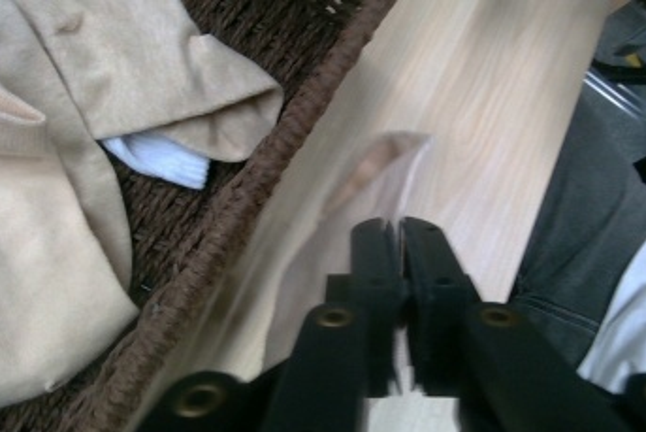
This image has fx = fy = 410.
Query: Width across the white sock at <159, 157>, please. Give it in centimeters.
Result: 1.9 centimeters
Query: Give the depth of the beige cloth at <153, 76> relative to the camera. Give it in centimeters.
Result: 18.8 centimeters
Query: For this image, determine the depth of the white sock at <159, 157>. Give it in centimeters.
Result: 19.8 centimeters
Query: Checking: how far is the basket at <302, 36> from the beige cloth at <153, 76>, in centimeters?
Result: 9.2 centimeters
Query: Along the viewing direction, how far away is the basket at <302, 36>, in centimeters?
Result: 24.1 centimeters
